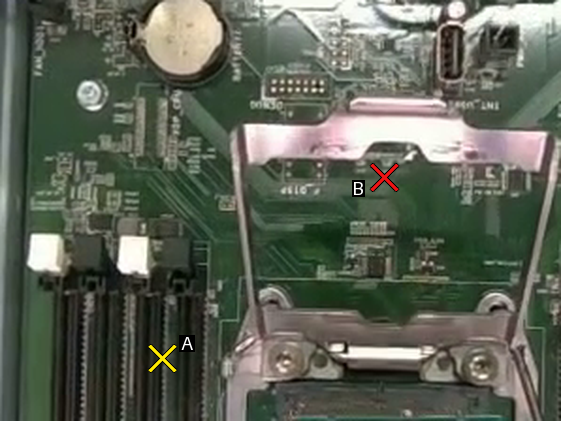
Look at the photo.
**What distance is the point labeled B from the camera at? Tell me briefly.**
The distance from the camera to the point labeled B is 0.184 m.

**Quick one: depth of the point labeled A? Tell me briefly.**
The range from the camera to the point labeled A is 0.186 m.

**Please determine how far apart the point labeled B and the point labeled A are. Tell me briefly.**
The distance from the point labeled B to the point labeled A is 0.070 m.

